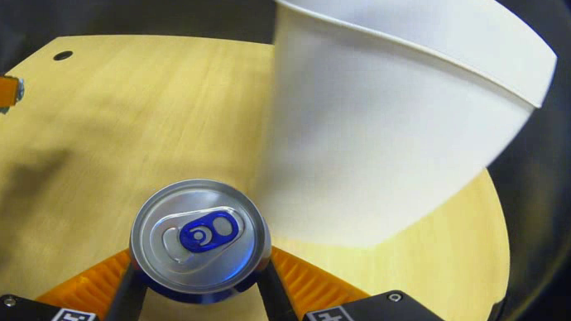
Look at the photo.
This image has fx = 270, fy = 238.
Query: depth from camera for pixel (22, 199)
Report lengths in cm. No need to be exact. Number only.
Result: 22
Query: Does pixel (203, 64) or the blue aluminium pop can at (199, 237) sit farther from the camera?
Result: pixel (203, 64)
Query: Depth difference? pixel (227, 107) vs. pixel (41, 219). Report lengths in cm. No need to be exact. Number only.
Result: 21
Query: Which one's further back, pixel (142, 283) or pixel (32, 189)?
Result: pixel (32, 189)
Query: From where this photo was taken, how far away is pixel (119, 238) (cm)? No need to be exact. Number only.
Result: 24
